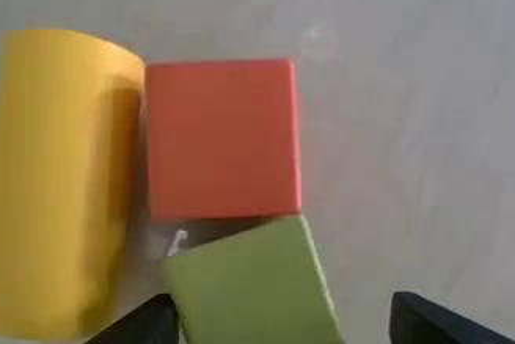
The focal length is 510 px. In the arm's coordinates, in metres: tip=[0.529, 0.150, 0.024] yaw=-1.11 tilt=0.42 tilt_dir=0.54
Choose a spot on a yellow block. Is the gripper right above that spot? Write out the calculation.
Yellow block: at (55, 184)
Where the gripper would land: (298, 319)
Error right in the image: about -0.047 m
Error up in the image: about 0.027 m
Image right, in the arm's axes = (cos(yaw), sin(yaw)) = (cos(-1.11), sin(-1.11)) = (0.445, -0.896)
Image up, in the arm's axes = (-sin(yaw), cos(yaw)) = (0.896, 0.445)
Move = error right * image right + error up * image up = -0.047 * (0.445, -0.896) + 0.027 * (0.896, 0.445) = (0.003, 0.054) m
Goal = tip + move = (0.529, 0.150) + (0.003, 0.054) = (0.532, 0.204) m
Distance to move = sqrt(0.003^2 + 0.054^2) = 0.054 m
Lined up (within 0.02 m)? 0.054 >= 0.02, so no
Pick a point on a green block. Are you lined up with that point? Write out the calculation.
Green block: at (255, 307)
Where the gripper would land: (298, 319)
Error right in the image: about -0.008 m
Error up in the image: about 0.004 m
Image right, in the arm's axes = (cos(yaw), sin(yaw)) = (cos(-1.11), sin(-1.11)) = (0.445, -0.896)
Image up, in the arm's axes = (-sin(yaw), cos(yaw)) = (0.896, 0.445)
Move = error right * image right + error up * image up = -0.008 * (0.445, -0.896) + 0.004 * (0.896, 0.445) = (0.000, 0.009) m
Goal = tip + move = (0.529, 0.150) + (0.000, 0.009) = (0.529, 0.159) m
Distance to move = sqrt(0.000^2 + 0.009^2) = 0.009 m
Lined up (within 0.02 m)? 0.009 < 0.02, so yes
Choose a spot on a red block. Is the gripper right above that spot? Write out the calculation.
Red block: at (220, 135)
Where the gripper would land: (298, 319)
Error right in the image: about -0.015 m
Error up in the image: about 0.035 m
Image right, in the arm's axes = (cos(yaw), sin(yaw)) = (cos(-1.11), sin(-1.11)) = (0.445, -0.896)
Image up, in the arm's axes = (-sin(yaw), cos(yaw)) = (0.896, 0.445)
Move = error right * image right + error up * image up = -0.015 * (0.445, -0.896) + 0.035 * (0.896, 0.445) = (0.025, 0.029) m
Goal = tip + move = (0.529, 0.150) + (0.025, 0.029) = (0.554, 0.179) m
Distance to move = sqrt(0.025^2 + 0.029^2) = 0.038 m
Lined up (within 0.02 m)? 0.038 >= 0.02, so no
